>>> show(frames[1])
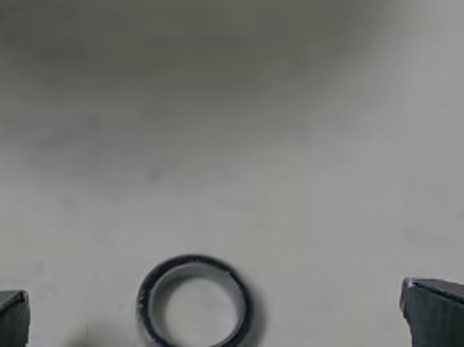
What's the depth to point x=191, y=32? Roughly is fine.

Around 6 inches

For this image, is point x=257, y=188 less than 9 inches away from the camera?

Yes

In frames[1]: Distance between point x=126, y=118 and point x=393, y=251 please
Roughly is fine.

Around 2 inches

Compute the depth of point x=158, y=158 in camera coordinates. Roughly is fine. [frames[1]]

Around 6 inches

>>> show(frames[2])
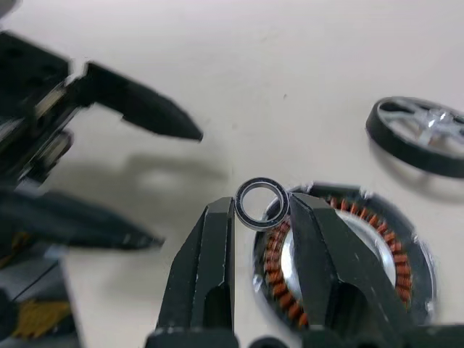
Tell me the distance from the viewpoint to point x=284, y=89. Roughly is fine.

Around 10 inches

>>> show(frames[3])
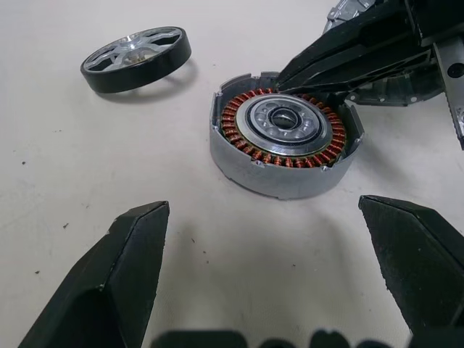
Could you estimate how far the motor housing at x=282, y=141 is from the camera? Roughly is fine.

Around 6 inches

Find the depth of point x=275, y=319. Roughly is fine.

Around 5 inches

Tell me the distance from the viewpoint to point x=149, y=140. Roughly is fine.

Around 7 inches

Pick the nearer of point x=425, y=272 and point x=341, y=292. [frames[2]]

Point x=341, y=292

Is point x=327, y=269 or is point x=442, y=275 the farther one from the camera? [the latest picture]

Point x=327, y=269

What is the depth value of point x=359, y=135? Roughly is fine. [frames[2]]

Around 9 inches

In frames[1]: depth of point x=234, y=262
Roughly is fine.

Around 5 inches

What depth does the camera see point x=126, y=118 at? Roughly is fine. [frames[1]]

Around 6 inches

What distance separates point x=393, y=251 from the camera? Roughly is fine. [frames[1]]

Around 5 inches

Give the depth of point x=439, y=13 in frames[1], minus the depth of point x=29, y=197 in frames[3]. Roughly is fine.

1 inch

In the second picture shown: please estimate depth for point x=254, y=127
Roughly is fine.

Around 9 inches

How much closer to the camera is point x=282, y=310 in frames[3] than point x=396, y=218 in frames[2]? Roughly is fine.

2 inches

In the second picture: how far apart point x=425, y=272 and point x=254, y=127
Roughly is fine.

Around 6 inches

